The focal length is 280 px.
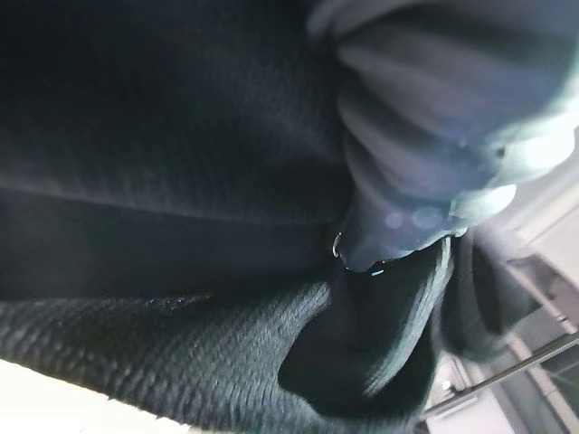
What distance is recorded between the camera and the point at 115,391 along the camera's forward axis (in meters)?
0.06

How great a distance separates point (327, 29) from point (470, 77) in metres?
0.03

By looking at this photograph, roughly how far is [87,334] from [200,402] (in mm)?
32

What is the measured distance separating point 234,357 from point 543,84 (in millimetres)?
93

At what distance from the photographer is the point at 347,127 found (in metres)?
0.08

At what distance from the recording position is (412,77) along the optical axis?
0.194 ft

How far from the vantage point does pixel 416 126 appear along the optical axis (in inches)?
2.60

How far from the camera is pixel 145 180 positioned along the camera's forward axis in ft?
0.23

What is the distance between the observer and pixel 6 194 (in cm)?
6.8

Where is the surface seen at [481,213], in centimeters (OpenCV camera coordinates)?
(5.1, -0.5, 7.7)

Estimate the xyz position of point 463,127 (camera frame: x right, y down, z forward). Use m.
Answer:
(0.037, -0.023, 0.062)

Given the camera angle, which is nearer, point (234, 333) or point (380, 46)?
point (380, 46)

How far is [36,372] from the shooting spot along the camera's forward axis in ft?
0.20

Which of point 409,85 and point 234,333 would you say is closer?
point 409,85

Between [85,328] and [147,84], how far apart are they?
2.32 inches

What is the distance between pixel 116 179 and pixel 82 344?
0.129 feet

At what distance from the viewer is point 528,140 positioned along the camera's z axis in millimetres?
63

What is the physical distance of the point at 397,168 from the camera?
7.4 cm

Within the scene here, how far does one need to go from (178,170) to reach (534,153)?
85mm

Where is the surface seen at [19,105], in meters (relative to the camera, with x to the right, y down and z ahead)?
(-0.061, -0.028, 0.061)
